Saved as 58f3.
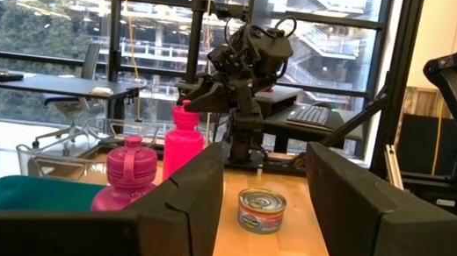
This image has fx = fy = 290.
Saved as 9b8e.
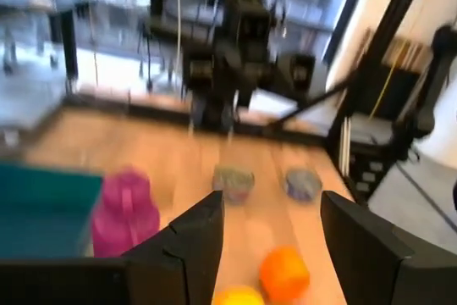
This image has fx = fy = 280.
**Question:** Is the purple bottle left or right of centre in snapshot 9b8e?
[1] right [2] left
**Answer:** 2

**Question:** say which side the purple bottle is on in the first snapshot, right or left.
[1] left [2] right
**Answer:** 1

